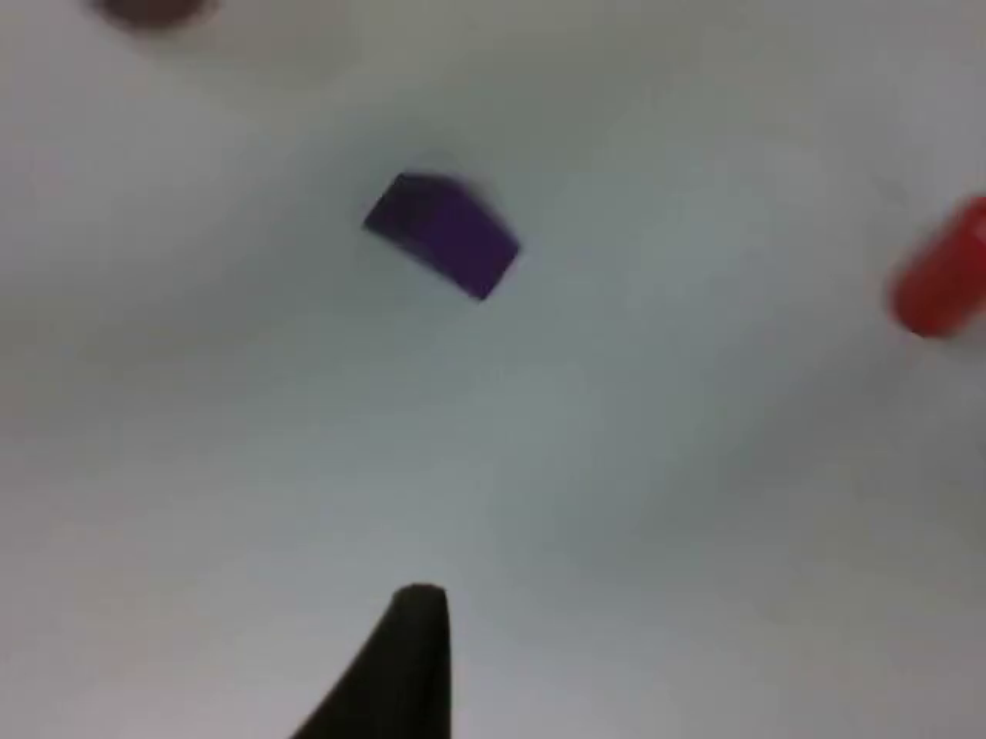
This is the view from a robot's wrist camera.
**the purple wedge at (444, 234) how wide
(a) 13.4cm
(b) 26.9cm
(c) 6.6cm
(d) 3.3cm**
d

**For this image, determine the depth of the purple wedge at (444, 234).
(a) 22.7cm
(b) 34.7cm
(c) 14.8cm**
b

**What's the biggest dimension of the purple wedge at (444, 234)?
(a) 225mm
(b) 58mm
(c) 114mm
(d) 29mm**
b

